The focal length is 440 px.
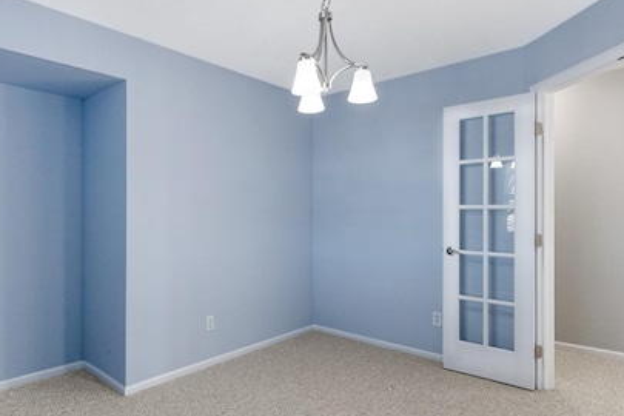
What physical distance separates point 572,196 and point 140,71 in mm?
3970

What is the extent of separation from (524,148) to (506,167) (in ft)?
0.65

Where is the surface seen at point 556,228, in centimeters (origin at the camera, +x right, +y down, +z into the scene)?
(230, 20, 439)

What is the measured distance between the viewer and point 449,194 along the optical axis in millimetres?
3725

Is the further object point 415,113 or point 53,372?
point 415,113

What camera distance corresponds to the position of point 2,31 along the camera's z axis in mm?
2374

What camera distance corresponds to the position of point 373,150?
4358 mm

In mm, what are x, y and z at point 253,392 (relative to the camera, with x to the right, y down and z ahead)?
(-436, 1336, 3116)

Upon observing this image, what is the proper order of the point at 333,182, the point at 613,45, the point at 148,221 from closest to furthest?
the point at 613,45, the point at 148,221, the point at 333,182

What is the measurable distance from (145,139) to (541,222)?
9.82 ft

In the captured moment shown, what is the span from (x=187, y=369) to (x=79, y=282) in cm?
116

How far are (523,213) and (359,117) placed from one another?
177 cm

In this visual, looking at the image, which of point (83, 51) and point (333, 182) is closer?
point (83, 51)

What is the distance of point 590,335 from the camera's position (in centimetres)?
422

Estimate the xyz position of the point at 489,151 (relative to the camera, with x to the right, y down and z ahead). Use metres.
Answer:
(1.37, -0.44, 3.59)

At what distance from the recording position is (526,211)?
11.2 ft

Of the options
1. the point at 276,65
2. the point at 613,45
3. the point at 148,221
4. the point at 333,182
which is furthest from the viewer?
the point at 333,182

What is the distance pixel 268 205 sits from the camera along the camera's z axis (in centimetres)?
425

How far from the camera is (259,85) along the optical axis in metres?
4.15

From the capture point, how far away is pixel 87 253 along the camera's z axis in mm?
3433

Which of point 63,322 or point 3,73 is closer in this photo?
point 3,73

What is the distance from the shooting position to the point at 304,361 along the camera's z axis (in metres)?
3.80

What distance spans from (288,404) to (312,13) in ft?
8.45
